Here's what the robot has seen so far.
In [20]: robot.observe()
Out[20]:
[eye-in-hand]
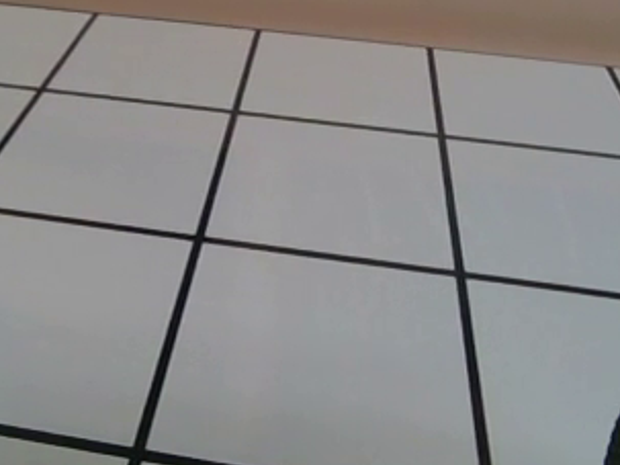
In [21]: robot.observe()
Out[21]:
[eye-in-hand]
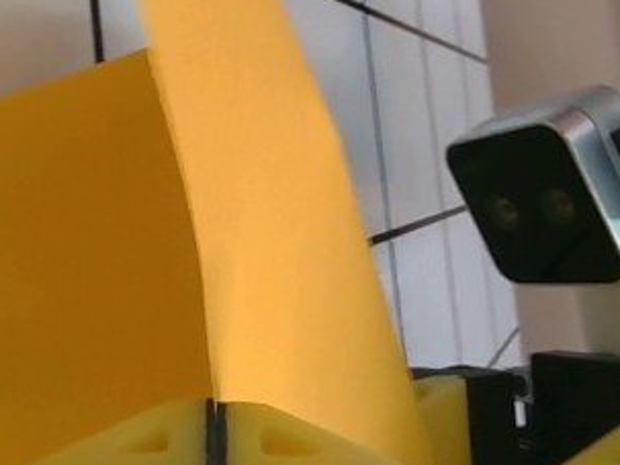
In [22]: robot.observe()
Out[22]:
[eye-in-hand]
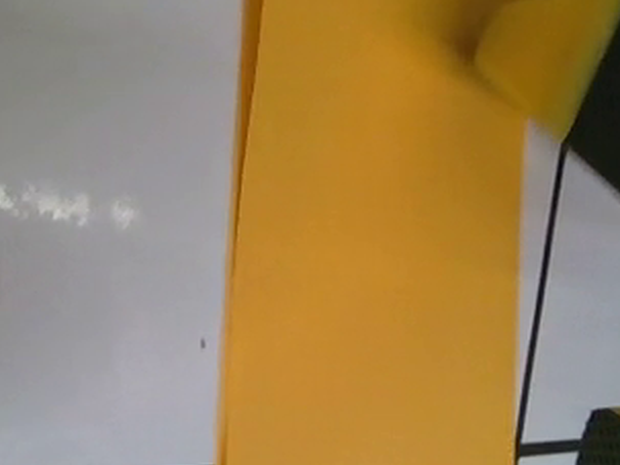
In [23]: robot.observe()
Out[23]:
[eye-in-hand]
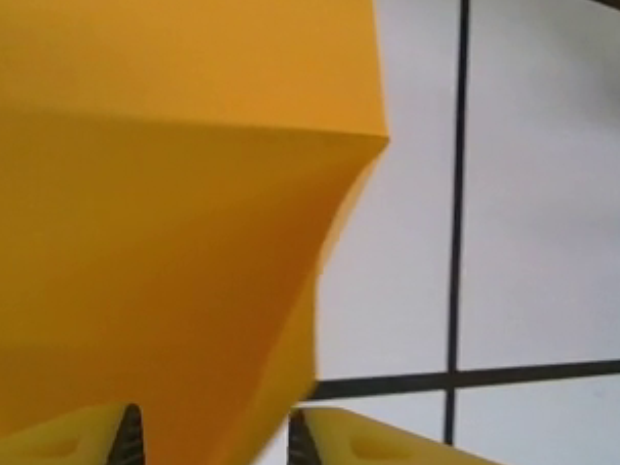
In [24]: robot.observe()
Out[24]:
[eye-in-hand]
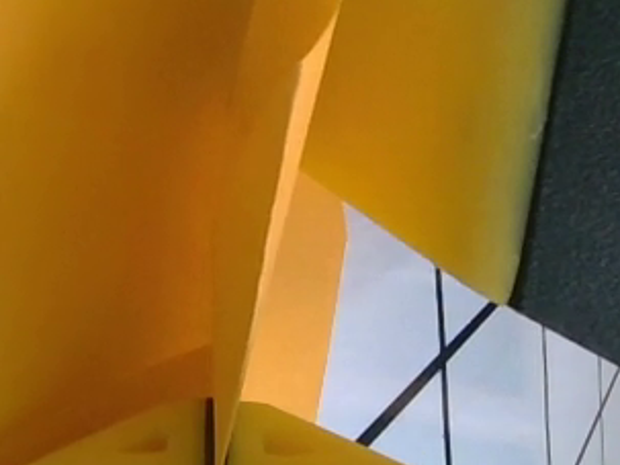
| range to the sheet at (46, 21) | 8.6 centimeters |
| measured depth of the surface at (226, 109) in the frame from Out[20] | 39.7 centimeters |
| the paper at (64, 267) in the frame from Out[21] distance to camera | 12.6 centimeters |
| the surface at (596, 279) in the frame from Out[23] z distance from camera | 22.8 centimeters |
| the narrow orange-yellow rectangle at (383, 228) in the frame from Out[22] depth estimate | 18.6 centimeters |
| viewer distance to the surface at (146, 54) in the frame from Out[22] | 13.7 centimeters |
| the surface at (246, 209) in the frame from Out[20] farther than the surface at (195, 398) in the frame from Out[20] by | 8.0 centimeters |
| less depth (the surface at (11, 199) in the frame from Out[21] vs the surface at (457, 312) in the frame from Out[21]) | the surface at (11, 199) in the frame from Out[21] |
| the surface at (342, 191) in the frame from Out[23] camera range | 16.6 centimeters |
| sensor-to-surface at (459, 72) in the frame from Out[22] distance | 19.8 centimeters |
